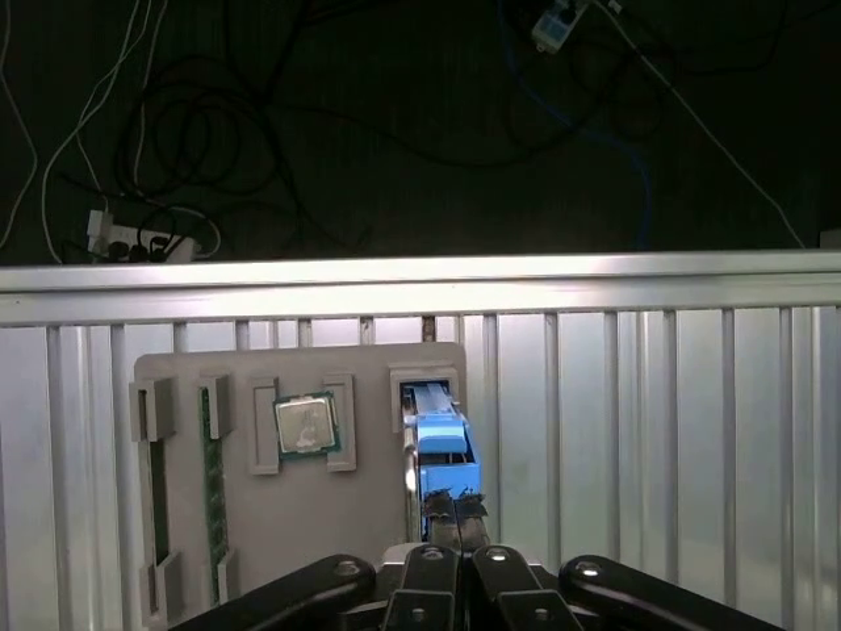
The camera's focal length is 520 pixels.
Shove the disk toward the processor chip located at 306,425: does it go right or left in this picture?
=> Left
Suppose the camera were aimed squarely at the disk. Which way, right or left, should it pan to center the processor chip located at 306,425?
=> Left
